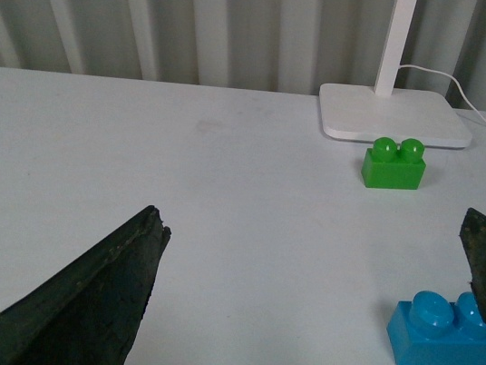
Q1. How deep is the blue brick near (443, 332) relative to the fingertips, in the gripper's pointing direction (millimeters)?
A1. 69 millimeters.

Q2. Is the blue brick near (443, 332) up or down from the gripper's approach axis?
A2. In the end effector's frame, the vertical direction toward the blue brick near (443, 332) is down.

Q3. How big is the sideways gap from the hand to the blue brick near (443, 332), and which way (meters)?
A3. 0.104 meters right to line up with the blue brick near (443, 332).

